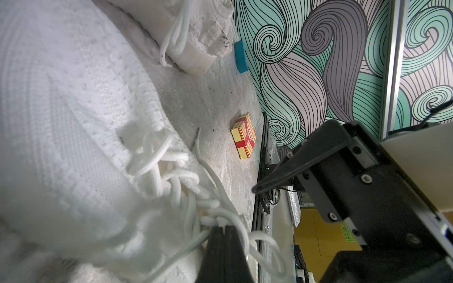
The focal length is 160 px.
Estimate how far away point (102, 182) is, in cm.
7.4
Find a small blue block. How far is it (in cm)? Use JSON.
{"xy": [239, 49], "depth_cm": 43.4}
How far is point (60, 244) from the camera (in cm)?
7.1
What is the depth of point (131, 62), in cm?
10.0
